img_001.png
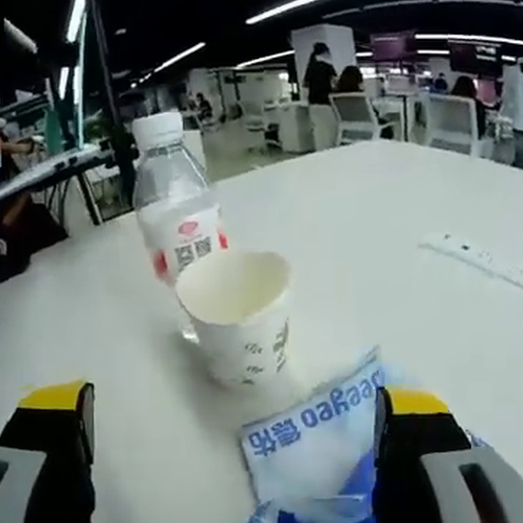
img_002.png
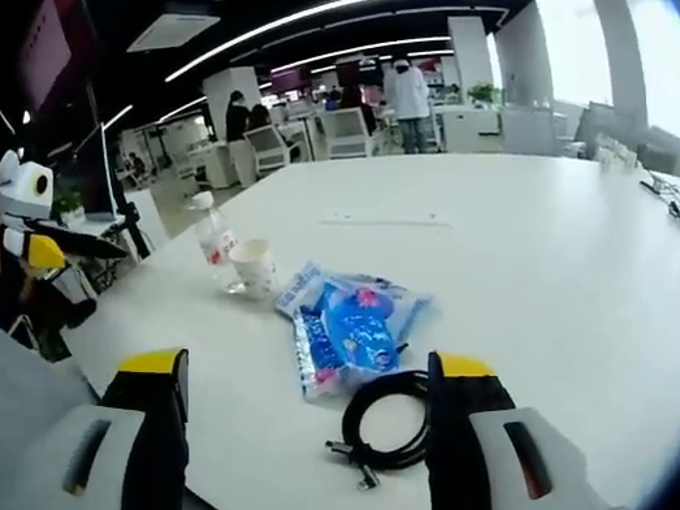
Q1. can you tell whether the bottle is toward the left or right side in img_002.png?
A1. left

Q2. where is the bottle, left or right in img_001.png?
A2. left

